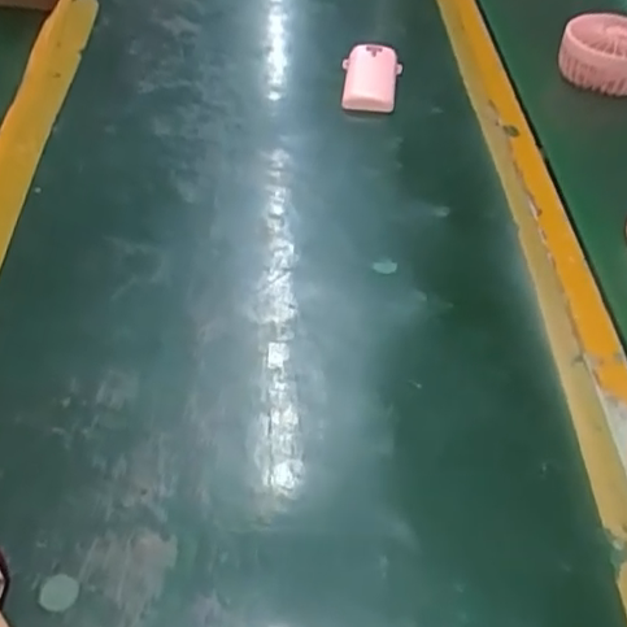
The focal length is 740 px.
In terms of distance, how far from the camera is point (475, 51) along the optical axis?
2.555 feet

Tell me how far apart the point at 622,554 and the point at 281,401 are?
0.19 metres

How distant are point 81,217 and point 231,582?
322 millimetres

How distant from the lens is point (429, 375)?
1.414ft

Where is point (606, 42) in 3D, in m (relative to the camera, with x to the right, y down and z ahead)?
(0.266, -0.246, 0.668)

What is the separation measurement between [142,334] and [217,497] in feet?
0.40

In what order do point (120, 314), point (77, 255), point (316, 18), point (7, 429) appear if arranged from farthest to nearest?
1. point (316, 18)
2. point (77, 255)
3. point (120, 314)
4. point (7, 429)

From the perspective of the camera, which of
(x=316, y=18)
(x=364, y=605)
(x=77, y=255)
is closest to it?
(x=364, y=605)

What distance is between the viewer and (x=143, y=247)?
50.1 centimetres

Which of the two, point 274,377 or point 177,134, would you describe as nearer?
point 274,377

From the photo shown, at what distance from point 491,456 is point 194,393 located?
0.542ft

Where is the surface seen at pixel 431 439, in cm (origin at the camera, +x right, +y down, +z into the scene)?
(6.4, 6.8, 40.0)

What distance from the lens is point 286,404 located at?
414mm

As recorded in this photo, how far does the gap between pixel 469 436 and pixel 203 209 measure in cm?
25.1

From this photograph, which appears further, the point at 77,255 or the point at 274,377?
the point at 77,255

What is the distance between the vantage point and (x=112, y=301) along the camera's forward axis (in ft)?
1.53

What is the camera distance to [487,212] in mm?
536

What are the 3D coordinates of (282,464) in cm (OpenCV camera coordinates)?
(-1.6, 7.9, 38.7)

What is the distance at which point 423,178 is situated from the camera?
0.57 m

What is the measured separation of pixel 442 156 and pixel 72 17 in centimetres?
42.2

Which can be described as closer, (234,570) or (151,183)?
(234,570)

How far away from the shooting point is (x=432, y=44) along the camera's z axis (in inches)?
28.28

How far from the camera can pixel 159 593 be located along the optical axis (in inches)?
13.14
